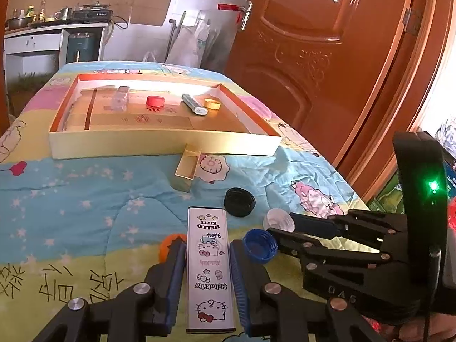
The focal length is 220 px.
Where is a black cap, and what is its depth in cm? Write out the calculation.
Position in the image: (239, 200)
Opposite edges: (224, 196), (253, 208)
Size in pixels = sqrt((253 - 224)**2 + (208 - 196)**2) = 31 px
Physical size ~ 3.0 cm
Distance = focal length * physical size / size in pixels = 220 * 3.0 / 31 = 21.3 cm
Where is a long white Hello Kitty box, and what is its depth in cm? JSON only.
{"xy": [209, 287], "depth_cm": 10.7}
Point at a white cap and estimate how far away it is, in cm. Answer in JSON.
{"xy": [276, 218], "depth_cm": 20.2}
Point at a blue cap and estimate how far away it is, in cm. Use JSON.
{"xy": [260, 245], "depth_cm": 17.9}
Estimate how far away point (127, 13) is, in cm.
142.3
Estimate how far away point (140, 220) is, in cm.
17.4
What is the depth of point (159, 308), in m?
0.072
